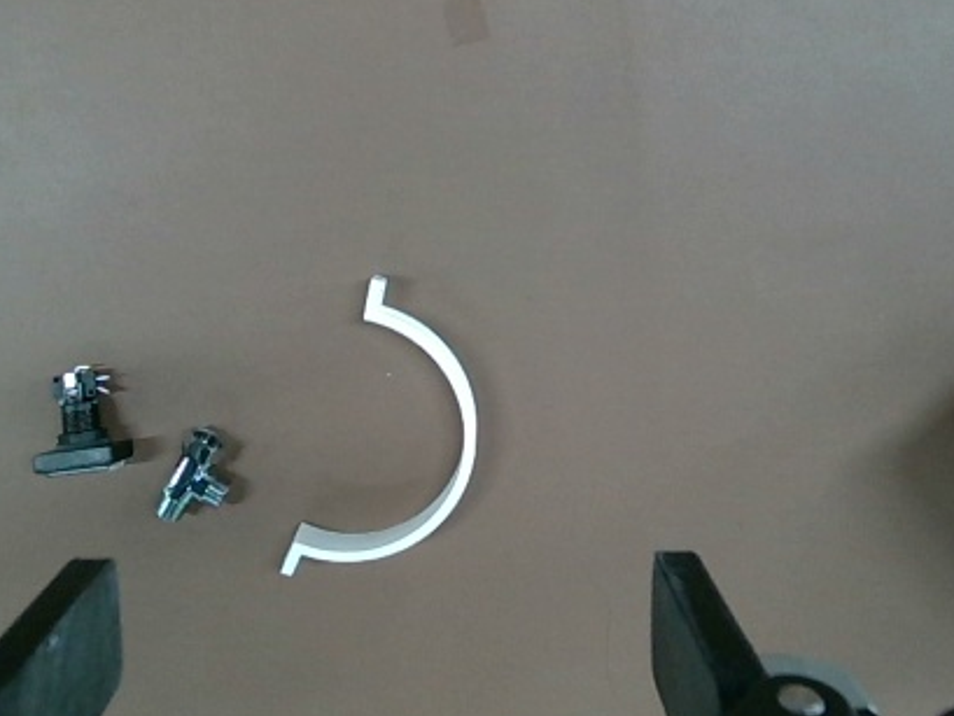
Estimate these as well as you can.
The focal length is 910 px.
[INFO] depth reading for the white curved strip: 0.570 m
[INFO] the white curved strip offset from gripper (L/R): 0.068 m to the left
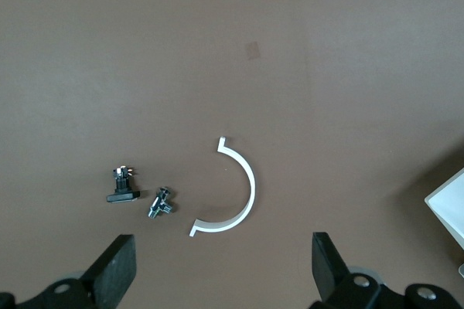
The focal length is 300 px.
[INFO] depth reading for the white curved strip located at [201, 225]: 0.565 m
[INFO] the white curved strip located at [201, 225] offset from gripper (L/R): 0.072 m to the left
